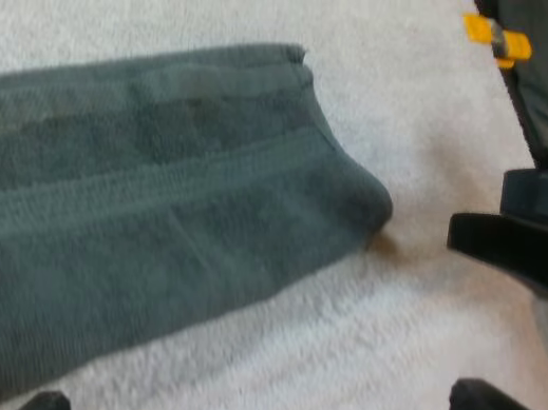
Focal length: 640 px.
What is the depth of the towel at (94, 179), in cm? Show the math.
Real size ~ 14.2 cm
Endpoints: (52, 70), (156, 337)
Size in pixels = sqrt((156 - 52)**2 + (337 - 70)**2) = 287 px
Distance = focal length * real size / size in pixels = 640 * 14.2 / 287 = 31.7 cm
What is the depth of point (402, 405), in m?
0.421
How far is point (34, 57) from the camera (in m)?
0.317
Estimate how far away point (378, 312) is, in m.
0.428
